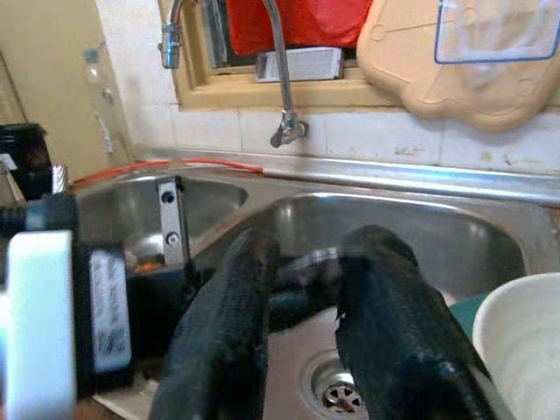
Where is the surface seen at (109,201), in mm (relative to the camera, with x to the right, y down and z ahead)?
(-347, -9, 716)

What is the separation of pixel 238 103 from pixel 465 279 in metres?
0.509

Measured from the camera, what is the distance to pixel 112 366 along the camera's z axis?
0.295 ft

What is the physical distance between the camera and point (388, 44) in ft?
1.650

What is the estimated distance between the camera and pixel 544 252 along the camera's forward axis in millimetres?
361

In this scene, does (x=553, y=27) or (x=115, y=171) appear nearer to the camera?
(x=553, y=27)

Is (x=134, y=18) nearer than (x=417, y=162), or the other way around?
(x=417, y=162)

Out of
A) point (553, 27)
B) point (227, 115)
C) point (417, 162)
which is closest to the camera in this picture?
point (553, 27)

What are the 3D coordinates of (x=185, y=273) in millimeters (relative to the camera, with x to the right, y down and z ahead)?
(-35, 25, 130)

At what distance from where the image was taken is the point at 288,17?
1.980 ft

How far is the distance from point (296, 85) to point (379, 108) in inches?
6.29

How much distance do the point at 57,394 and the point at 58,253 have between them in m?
0.032

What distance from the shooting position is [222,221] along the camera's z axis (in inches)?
19.95

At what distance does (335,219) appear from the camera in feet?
1.804

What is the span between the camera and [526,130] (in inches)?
18.38

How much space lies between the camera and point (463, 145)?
51.3 centimetres

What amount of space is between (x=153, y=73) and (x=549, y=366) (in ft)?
2.691

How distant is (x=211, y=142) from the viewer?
0.769 m

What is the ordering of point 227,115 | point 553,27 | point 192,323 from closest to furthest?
point 192,323 → point 553,27 → point 227,115

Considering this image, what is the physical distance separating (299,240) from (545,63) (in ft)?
1.291

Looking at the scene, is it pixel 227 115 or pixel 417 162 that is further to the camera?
pixel 227 115

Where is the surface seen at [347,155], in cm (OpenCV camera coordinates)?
(11.9, -8.9, 61.2)

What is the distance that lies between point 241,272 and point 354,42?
1.903ft
